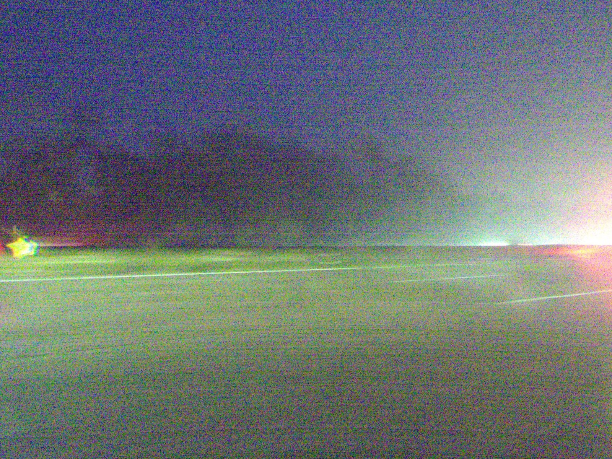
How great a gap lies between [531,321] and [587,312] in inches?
68.8

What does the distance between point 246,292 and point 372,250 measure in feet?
31.9

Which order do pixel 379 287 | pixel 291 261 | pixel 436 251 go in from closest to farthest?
pixel 379 287 → pixel 291 261 → pixel 436 251

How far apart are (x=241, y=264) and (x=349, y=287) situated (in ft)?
18.8

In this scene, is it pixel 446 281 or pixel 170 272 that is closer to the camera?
pixel 446 281

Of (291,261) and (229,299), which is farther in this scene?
(291,261)

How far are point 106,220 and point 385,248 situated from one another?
97.7 ft

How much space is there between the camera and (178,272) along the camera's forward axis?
12420 mm

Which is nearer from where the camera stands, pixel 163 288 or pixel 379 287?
pixel 163 288

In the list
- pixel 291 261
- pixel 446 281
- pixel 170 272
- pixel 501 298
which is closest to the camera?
pixel 501 298

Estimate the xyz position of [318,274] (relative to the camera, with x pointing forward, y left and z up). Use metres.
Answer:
(12.34, -0.43, -1.41)

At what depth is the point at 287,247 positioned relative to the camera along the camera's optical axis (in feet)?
50.3

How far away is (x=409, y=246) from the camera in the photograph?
18.4 m

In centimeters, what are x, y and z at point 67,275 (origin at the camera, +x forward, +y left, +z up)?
(1111, 678, -128)

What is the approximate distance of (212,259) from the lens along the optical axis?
1390cm

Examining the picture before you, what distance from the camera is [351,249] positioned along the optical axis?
16755mm

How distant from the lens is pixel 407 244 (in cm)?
1844

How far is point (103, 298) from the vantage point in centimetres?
790

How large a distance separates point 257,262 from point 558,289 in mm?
9889

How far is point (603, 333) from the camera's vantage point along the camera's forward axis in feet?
18.3

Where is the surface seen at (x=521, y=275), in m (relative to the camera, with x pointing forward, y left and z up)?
(13.21, -7.80, -1.60)

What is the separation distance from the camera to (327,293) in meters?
8.76

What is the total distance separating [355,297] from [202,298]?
3327 millimetres
